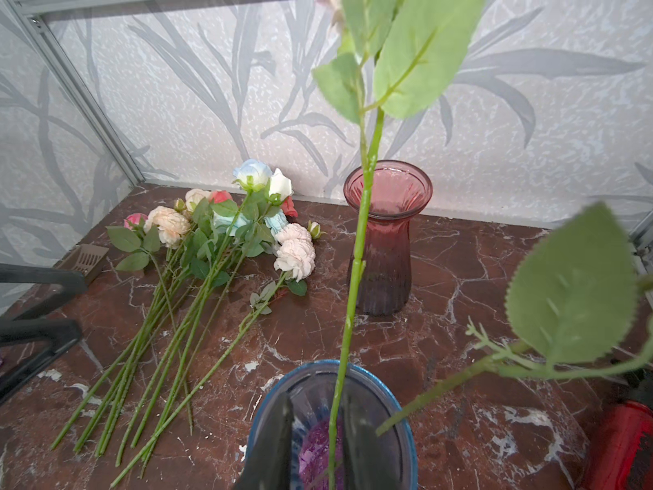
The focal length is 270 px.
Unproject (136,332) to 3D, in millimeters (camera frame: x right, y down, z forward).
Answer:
(-338, 145, 473)

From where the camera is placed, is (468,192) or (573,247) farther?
(468,192)

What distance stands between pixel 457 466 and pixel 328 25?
1.984 feet

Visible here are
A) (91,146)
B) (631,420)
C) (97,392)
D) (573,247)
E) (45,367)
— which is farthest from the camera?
(91,146)

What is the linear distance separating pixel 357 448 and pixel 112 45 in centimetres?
79.6

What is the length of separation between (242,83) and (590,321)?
2.025ft

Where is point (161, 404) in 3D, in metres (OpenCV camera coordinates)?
(-0.245, 0.220, 0.394)

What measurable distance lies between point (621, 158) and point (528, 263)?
579mm

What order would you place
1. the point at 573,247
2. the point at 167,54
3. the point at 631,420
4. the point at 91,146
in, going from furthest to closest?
the point at 91,146, the point at 167,54, the point at 631,420, the point at 573,247

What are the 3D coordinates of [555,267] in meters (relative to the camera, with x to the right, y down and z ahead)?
(0.069, 0.006, 0.088)

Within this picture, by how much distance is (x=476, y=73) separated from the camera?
0.45 metres

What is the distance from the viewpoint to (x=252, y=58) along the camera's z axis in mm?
511

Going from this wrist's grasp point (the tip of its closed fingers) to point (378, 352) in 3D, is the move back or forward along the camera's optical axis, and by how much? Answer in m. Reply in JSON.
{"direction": "forward", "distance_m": 0.326}

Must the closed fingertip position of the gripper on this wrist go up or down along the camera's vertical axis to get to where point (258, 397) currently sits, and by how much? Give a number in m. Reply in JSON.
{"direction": "down", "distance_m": 0.154}

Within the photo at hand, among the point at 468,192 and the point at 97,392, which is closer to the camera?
the point at 97,392

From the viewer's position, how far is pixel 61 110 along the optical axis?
2.042 feet

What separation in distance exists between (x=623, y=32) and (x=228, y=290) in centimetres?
67.3

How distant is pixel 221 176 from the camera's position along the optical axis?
74.0 cm

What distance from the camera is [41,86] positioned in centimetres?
58.2

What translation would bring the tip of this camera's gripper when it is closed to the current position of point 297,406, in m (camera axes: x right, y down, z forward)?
(-0.016, 0.056, 0.101)

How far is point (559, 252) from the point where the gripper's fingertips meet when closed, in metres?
0.09

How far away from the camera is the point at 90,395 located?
15.85 inches

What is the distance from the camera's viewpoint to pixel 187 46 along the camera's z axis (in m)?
0.52

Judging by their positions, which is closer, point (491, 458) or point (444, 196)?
point (491, 458)

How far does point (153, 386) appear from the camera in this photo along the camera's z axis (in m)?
0.41

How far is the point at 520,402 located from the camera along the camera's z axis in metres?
0.37

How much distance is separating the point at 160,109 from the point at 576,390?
2.959 feet
